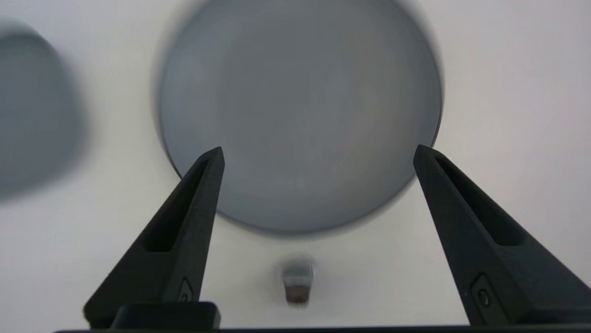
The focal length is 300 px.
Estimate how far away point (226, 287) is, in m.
0.25
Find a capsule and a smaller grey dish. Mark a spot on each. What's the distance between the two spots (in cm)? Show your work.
Capsule: pixel (297, 281), depth ≈ 23.4 cm
Smaller grey dish: pixel (33, 111), depth ≈ 26.7 cm
Gap across the image ≈ 27.8 cm
Depth gap = 26.7 − 23.4 = 3.3 cm
Straight-line distance = √(gap across the image² + depth gap²) = √(27.8² + 3.3²) = 28.0 cm
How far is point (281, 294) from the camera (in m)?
0.24
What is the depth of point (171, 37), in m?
0.27
